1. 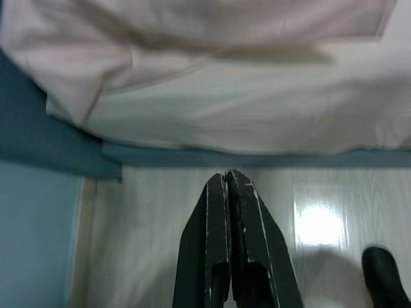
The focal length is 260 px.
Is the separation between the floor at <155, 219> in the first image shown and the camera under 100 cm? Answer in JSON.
{"result": true}
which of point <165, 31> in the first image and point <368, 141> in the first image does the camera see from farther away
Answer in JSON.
{"result": "point <368, 141> in the first image"}
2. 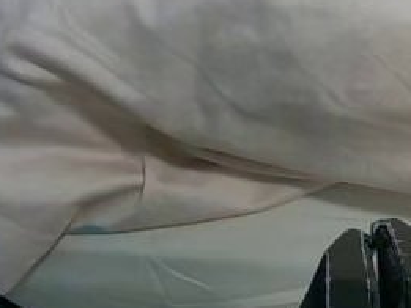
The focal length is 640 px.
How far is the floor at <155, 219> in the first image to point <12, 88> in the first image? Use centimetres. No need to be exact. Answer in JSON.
{"result_cm": 49}
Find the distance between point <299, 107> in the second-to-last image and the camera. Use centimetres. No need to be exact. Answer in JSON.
{"result_cm": 33}
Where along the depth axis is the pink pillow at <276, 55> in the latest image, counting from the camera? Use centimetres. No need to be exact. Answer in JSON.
{"result_cm": 32}
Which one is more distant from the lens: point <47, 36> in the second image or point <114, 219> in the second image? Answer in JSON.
{"result": "point <114, 219> in the second image"}
